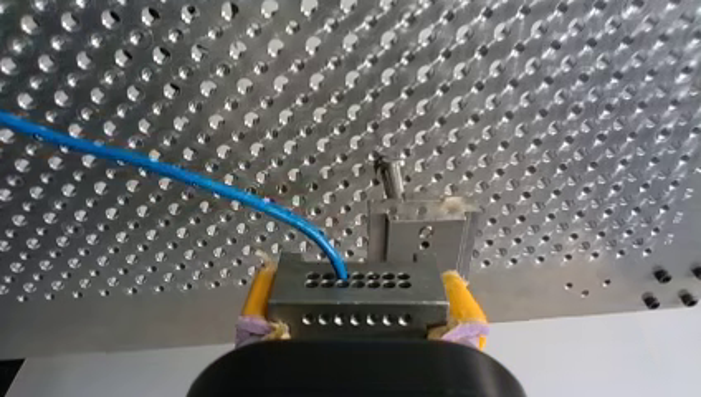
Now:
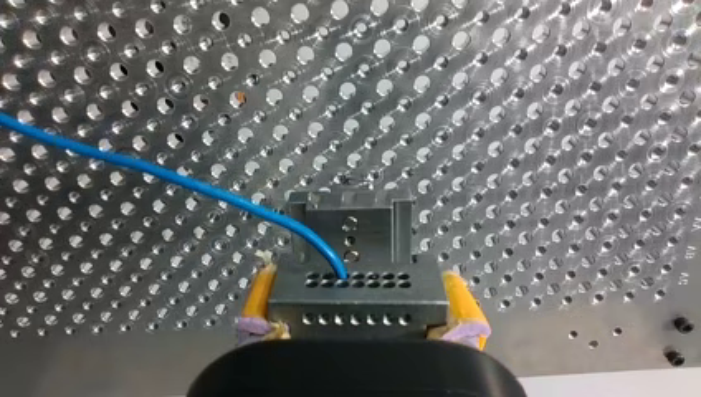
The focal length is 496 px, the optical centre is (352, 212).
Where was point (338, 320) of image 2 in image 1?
moved
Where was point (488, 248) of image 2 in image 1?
[504, 216]
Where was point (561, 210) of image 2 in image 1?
[572, 183]
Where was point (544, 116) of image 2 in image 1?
[569, 100]
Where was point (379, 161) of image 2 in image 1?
[412, 140]
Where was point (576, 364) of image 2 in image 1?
[567, 310]
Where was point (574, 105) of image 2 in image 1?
[597, 90]
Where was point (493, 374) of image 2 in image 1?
on the gripper
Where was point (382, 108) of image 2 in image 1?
[420, 92]
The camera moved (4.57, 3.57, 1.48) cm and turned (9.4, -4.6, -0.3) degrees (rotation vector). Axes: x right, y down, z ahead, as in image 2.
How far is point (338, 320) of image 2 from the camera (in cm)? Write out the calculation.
Same point in image 1: it moved, so can't triangulate
Depth by eye ≈ 11.6 cm
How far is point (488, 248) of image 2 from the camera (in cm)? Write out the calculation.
Same point in image 1: (504, 216)
Lens distortion: small
With the camera's turn undone = (504, 216) rotated by (-9.4, 4.6, 0.3) degrees = (551, 301)
Shift in x = 551 − 488 = 63 px
Pixels from centre = 551 − 352 = 199 px
Depth = (focal length × move right − pixels from centre × move ahead) ÷ shift = (496 × 4.57 − 199 × 1.48) ÷ 63 = (2266.72 − 294.52) ÷ 63 = 1972.2 ÷ 63 = 31.3 cm
